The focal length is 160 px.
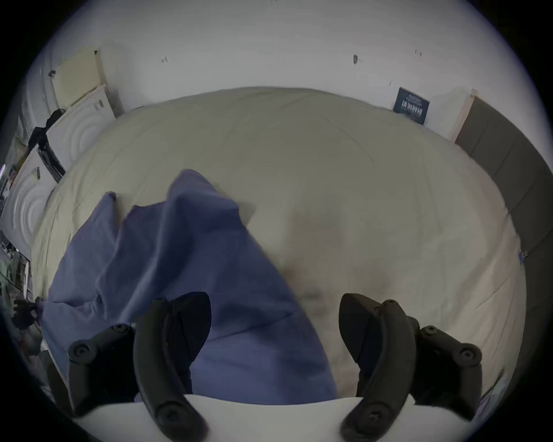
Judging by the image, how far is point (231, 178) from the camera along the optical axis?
0.182 m

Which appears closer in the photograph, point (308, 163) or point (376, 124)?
point (308, 163)

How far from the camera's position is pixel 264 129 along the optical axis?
0.835 ft

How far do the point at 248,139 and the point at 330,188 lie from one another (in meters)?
0.150

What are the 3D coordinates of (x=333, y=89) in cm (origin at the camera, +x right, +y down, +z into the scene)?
(24.5, -57.0, 52.7)

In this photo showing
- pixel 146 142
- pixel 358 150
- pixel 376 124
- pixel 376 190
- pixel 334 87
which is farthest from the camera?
pixel 334 87

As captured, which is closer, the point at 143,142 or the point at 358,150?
the point at 358,150

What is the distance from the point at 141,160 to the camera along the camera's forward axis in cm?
22.2

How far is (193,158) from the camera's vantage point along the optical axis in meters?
0.208

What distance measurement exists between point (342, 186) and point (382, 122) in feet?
1.155

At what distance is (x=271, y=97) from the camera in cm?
40.7

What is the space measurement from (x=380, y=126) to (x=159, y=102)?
117.2 cm

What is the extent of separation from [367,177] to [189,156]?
251mm

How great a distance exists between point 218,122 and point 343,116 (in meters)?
0.283

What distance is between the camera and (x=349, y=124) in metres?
0.286

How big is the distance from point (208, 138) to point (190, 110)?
0.894 feet

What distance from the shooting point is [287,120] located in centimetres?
28.2

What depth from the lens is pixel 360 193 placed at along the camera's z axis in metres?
0.165

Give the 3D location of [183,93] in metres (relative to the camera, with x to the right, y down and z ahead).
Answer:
(-0.532, -0.727, 0.644)

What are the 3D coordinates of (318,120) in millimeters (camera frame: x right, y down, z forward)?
(85, -206, 287)

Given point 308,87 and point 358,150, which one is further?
point 308,87

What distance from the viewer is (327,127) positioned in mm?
266

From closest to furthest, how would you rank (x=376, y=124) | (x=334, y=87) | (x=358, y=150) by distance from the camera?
(x=358, y=150), (x=376, y=124), (x=334, y=87)
